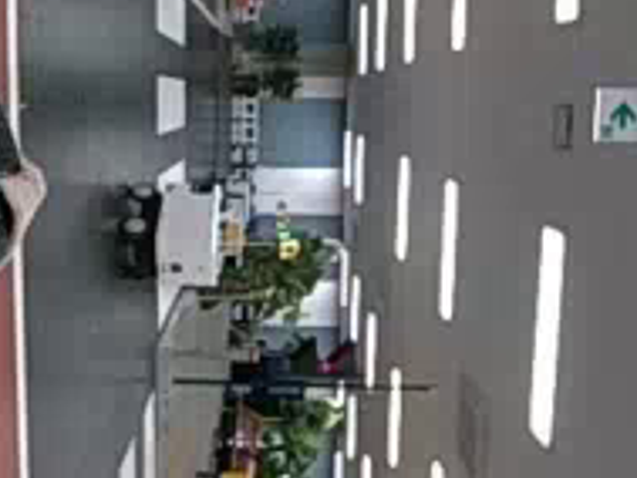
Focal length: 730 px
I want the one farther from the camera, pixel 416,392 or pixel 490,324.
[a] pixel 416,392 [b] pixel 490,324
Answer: a
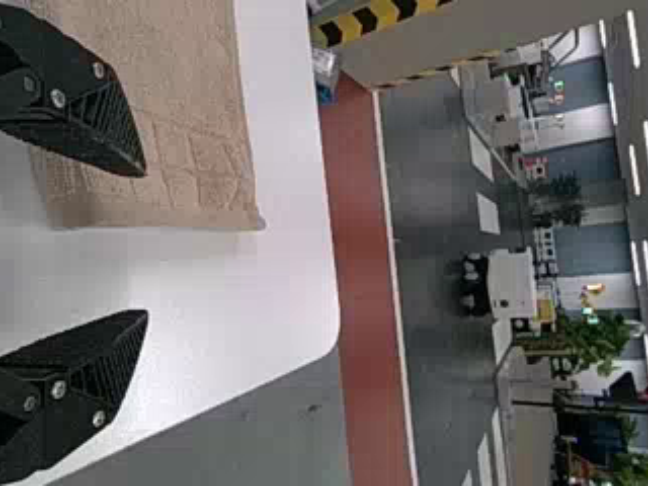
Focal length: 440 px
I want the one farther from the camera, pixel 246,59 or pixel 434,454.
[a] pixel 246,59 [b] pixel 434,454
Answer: b
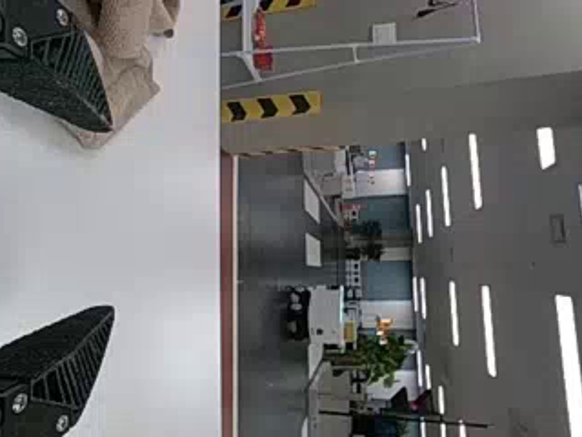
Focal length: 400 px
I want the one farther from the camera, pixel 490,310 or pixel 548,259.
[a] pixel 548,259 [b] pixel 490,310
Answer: b
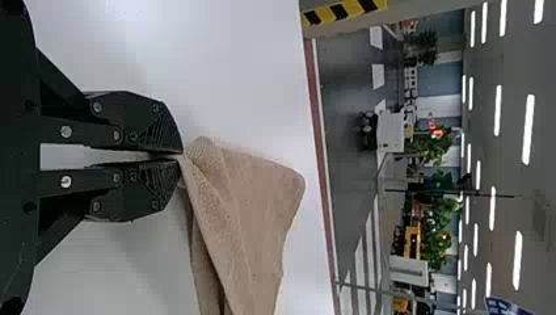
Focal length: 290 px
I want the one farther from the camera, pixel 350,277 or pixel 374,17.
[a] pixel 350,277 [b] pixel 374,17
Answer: a
